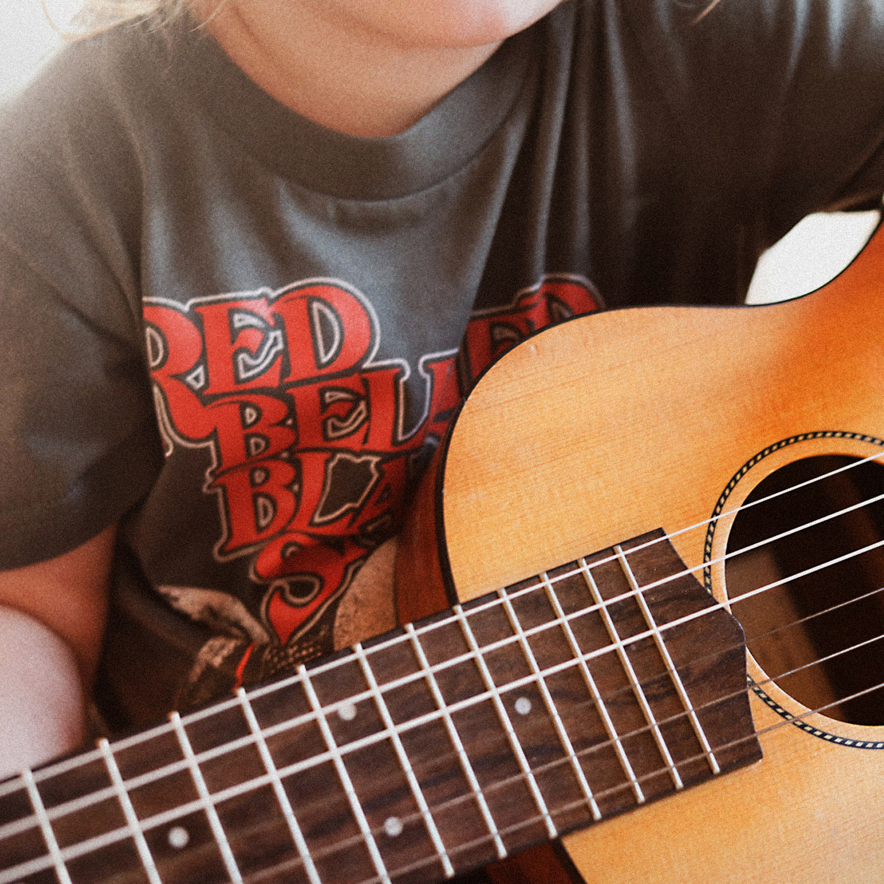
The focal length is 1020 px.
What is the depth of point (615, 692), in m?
0.226
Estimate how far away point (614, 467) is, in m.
0.255
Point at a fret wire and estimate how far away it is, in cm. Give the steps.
Pixel: (456, 742)
Edge pixels: (406, 623), (504, 857)
Size in pixels = √((504 - 406)² + (857 - 623)²) = 254 px
True size ≈ 5.3 cm
Distance = focal length · true size / size in pixels = 1020 · 5.3 / 254 = 21.3 cm
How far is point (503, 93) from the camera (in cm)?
27.4
